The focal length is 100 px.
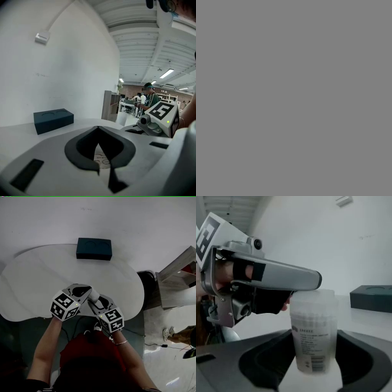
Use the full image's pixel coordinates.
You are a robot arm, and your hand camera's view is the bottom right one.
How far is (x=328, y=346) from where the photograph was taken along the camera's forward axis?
80 mm

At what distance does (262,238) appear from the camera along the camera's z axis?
4.832ft

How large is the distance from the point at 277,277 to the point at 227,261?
3.01 inches

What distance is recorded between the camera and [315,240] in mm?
600

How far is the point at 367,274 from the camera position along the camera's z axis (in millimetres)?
381

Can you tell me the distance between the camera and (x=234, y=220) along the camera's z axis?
6.122 feet

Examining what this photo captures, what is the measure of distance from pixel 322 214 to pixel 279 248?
661 mm

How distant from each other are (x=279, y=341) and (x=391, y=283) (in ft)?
1.620

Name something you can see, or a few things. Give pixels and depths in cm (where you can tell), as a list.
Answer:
- lid (314,299)
- cotton swab container (313,330): 7.7 cm
- bar code (317,364): 8.6 cm

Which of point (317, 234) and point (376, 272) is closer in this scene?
point (376, 272)

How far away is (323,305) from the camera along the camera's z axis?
0.247 feet

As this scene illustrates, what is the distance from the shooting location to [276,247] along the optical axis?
43.96 inches

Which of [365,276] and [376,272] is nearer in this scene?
[376,272]

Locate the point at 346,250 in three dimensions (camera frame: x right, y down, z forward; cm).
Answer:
(27.9, -23.1, 43.9)

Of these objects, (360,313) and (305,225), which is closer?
(360,313)

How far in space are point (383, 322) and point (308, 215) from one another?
2.603 ft

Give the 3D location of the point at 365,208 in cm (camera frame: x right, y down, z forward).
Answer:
(32.4, -40.8, 27.7)

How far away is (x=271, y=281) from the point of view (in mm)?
103
